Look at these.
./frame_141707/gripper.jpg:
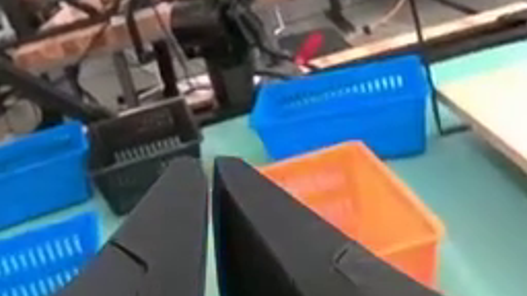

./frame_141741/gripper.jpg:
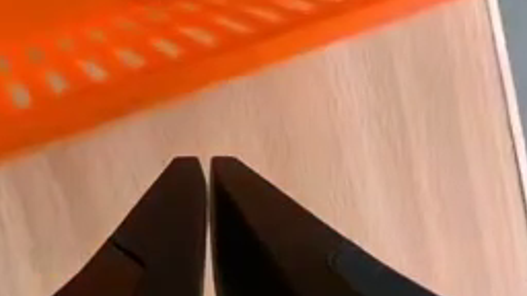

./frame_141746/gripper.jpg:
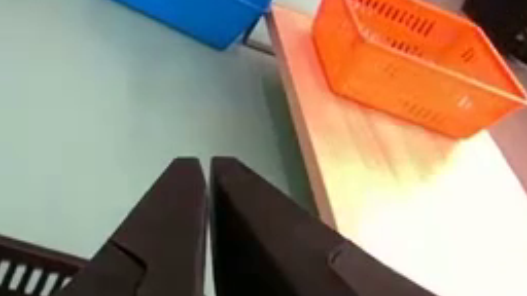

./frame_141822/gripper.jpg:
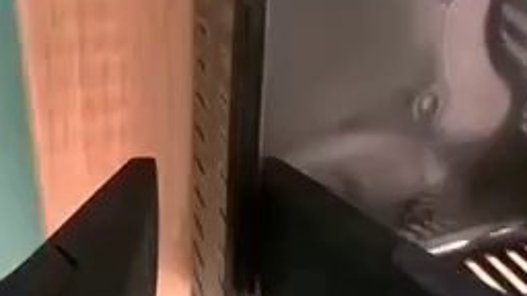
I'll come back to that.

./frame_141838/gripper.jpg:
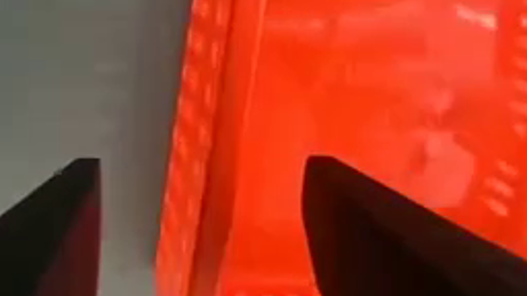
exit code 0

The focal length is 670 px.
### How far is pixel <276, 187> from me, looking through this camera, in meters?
It's 0.169 metres away.

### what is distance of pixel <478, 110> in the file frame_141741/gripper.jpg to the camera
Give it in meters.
Its depth is about 0.213 metres.

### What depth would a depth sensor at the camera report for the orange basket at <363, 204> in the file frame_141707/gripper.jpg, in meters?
I'd estimate 0.497 metres.

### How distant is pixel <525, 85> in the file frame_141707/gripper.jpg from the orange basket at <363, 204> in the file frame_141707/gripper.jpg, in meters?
Looks like 0.171 metres.

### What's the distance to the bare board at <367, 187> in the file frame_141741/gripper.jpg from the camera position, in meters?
Estimated at 0.199 metres.

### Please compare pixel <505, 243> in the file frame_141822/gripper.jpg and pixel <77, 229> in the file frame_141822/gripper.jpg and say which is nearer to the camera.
Closer: pixel <77, 229> in the file frame_141822/gripper.jpg

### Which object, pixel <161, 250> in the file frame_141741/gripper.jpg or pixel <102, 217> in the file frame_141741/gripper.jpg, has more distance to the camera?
Pixel <102, 217> in the file frame_141741/gripper.jpg, by depth.

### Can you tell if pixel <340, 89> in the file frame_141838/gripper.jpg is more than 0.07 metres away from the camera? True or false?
true

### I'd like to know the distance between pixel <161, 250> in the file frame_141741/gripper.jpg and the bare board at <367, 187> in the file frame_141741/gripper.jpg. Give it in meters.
roughly 0.131 metres

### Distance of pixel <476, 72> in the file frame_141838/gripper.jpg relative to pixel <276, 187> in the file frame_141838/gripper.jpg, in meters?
0.060 metres or so.

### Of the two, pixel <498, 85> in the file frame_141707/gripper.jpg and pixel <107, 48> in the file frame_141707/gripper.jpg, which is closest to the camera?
Looks like pixel <498, 85> in the file frame_141707/gripper.jpg.

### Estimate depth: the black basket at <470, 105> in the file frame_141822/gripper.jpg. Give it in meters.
That's 0.189 metres.

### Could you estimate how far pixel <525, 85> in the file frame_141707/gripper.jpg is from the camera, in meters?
The camera is 0.558 metres from pixel <525, 85> in the file frame_141707/gripper.jpg.

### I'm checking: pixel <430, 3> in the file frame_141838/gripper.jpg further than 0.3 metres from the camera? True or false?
false

